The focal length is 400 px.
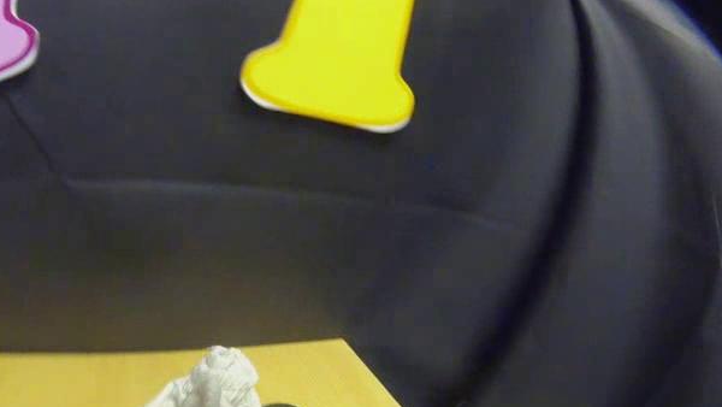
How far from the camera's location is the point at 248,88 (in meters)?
0.289

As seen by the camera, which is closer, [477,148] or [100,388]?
[100,388]

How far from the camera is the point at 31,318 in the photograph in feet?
0.847

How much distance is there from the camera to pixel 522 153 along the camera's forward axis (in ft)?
1.646

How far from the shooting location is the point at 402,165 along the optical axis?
404mm

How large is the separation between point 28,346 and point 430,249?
0.495 m

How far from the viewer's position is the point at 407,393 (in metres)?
0.556

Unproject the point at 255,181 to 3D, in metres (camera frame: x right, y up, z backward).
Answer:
(-0.090, 0.023, -0.328)

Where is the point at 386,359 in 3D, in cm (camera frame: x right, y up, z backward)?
(5.1, -25.7, -53.9)

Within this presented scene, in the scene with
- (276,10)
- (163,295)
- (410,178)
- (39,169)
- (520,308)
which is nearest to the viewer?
(39,169)

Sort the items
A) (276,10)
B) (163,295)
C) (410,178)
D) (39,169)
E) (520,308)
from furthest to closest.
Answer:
(520,308) → (410,178) → (163,295) → (276,10) → (39,169)

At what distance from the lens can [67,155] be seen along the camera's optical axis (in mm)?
232

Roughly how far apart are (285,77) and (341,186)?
5.08 inches

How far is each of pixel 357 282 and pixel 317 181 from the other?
6.42 inches

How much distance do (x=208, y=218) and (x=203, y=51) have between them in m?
0.164

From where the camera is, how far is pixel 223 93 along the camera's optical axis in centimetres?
28.1

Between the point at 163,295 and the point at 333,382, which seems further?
the point at 333,382

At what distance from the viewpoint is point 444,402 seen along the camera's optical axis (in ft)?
1.790

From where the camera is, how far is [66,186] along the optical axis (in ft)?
0.783

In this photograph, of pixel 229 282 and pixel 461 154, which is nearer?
pixel 229 282

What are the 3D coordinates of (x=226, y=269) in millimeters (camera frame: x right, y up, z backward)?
(-129, -71, -351)

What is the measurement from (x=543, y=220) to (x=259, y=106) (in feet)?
1.361

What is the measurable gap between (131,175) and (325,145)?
0.171m
